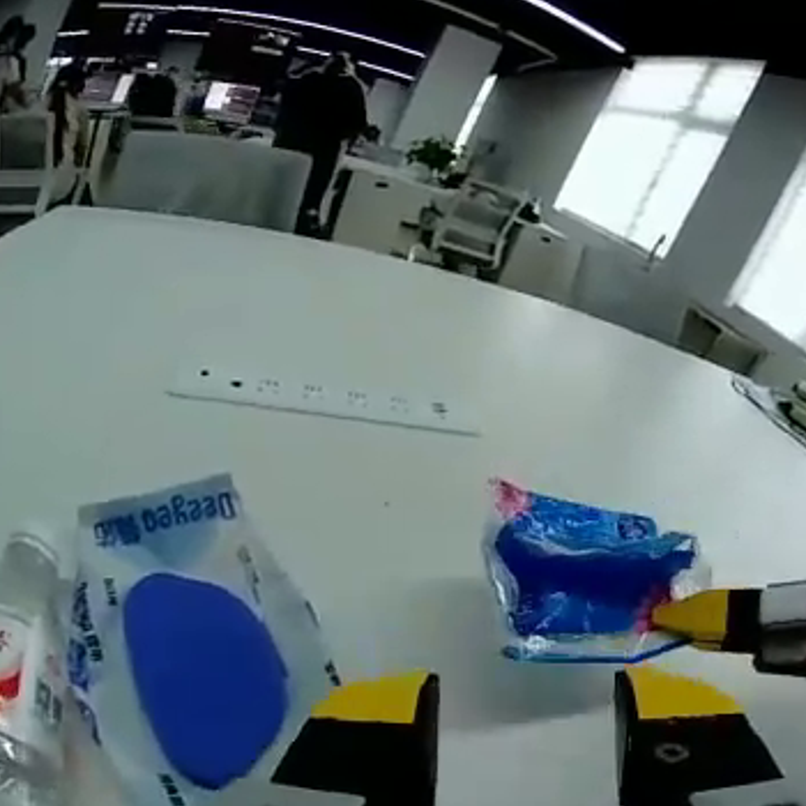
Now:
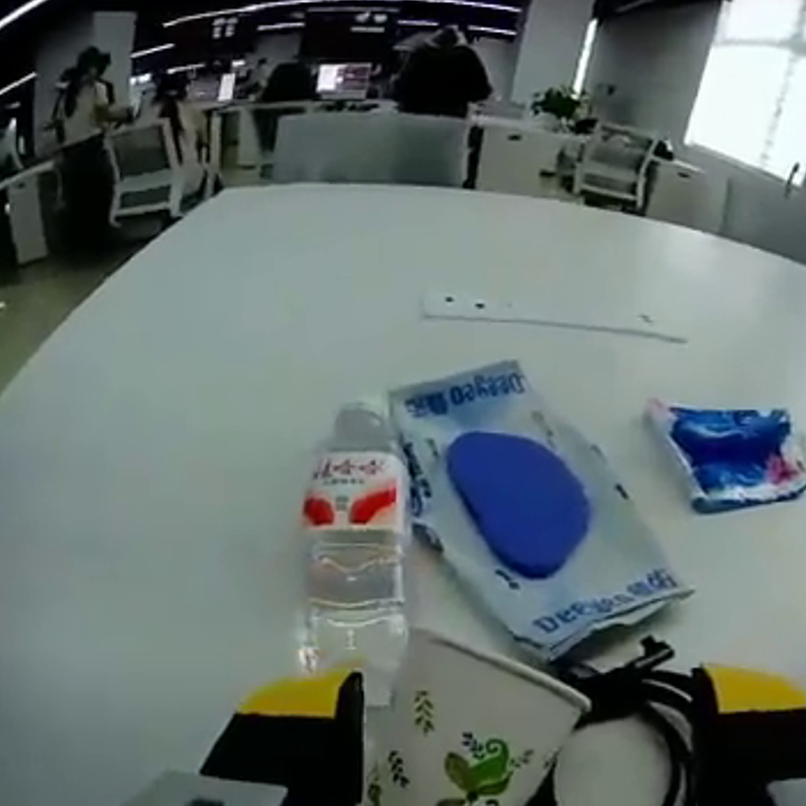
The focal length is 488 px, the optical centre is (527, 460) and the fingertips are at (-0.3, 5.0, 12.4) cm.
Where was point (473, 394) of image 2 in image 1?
[169, 520]
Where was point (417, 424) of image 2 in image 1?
[103, 556]
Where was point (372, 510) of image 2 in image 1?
out of view
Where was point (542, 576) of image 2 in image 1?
[213, 788]
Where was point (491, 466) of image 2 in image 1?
[171, 626]
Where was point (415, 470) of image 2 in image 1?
[85, 623]
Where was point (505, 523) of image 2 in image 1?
[175, 710]
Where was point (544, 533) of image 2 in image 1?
[223, 726]
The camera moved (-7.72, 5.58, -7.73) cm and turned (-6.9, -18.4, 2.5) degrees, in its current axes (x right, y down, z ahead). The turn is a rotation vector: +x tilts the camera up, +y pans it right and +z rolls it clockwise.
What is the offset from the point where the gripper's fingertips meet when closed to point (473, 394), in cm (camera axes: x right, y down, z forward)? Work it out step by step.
Match in image 1: (169, 520)
Lens distortion: too large to triangulate
Depth: about 33.8 cm
Right of the camera = (x - centre x) * depth / focal length = (473 - 527) * 33.8 / 488 = -3.7 cm
Down from the camera = (y - centre y) * depth / focal length = (394 - 460) * 33.8 / 488 = -4.6 cm
Offset = (right, down, depth) - fingertips = (-3.7, -4.6, 33.8) - (-0.3, 5.0, 12.4) = (-3.4, -9.6, 21.4) cm
Between the fingers? no
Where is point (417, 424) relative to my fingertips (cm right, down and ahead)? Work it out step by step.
Match in image 1: (103, 556)
Lens distortion: too large to triangulate
Depth: about 31.6 cm
Right of the camera: about -7.3 cm
Down from the camera: about -2.4 cm
Offset = (right, down, depth) - fingertips = (-7.3, -2.4, 31.6) - (-0.3, 5.0, 12.4) = (-7.0, -7.4, 19.2) cm
Between the fingers? no
